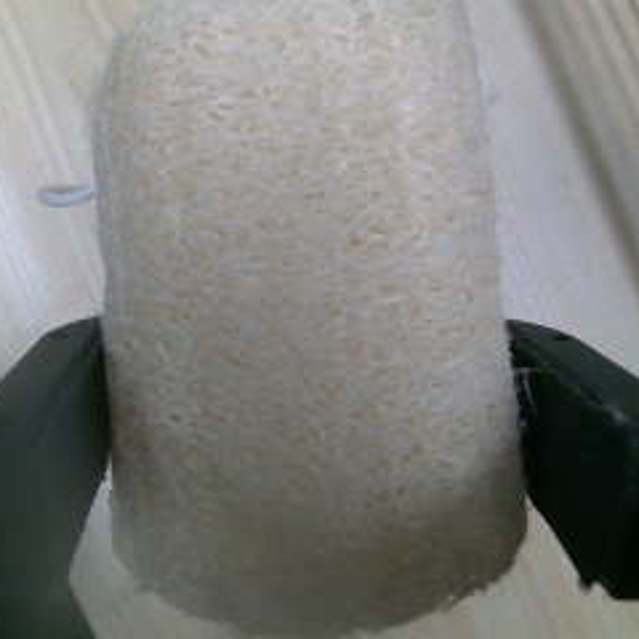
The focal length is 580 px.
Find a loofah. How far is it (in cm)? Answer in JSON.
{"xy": [318, 488], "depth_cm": 7.2}
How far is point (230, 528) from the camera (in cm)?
7.4
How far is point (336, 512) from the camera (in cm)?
7.2
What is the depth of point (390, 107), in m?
0.069
